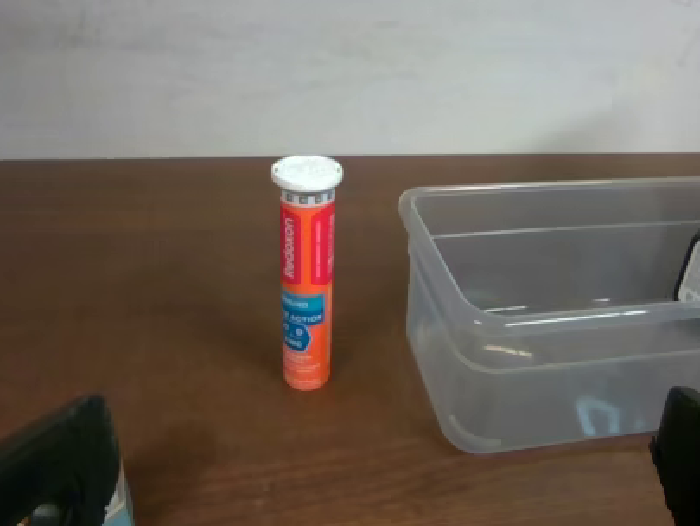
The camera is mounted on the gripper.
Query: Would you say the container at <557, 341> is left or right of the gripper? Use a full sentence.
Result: Relative to the end effector, the container at <557, 341> falls on the right.
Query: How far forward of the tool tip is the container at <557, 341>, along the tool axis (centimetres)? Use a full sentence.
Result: Ignoring sideways offset, the container at <557, 341> is ahead of the fingertips along the gripper's pointing direction by 13.7 centimeters.
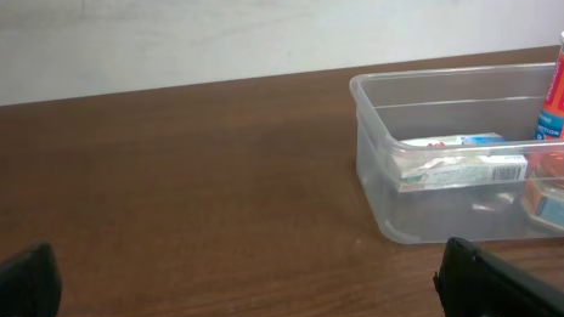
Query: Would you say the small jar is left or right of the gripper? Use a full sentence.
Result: Relative to the end effector, the small jar falls on the right.
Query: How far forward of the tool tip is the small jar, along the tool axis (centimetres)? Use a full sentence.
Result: Ignoring sideways offset, the small jar is ahead of the fingertips along the gripper's pointing direction by 16.4 centimeters.
